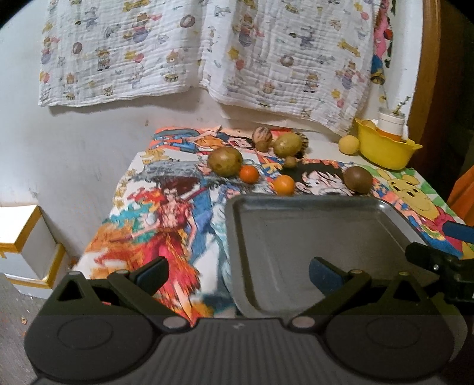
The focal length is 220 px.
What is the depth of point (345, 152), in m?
0.564
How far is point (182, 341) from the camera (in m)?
0.049
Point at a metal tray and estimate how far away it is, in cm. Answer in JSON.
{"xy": [311, 207], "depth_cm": 33.4}
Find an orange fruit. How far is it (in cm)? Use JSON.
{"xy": [283, 184], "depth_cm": 34.4}
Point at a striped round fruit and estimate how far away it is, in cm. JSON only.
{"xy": [262, 136], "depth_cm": 50.3}
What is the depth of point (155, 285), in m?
0.113
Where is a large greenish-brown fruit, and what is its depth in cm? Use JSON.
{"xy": [224, 161], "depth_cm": 35.8}
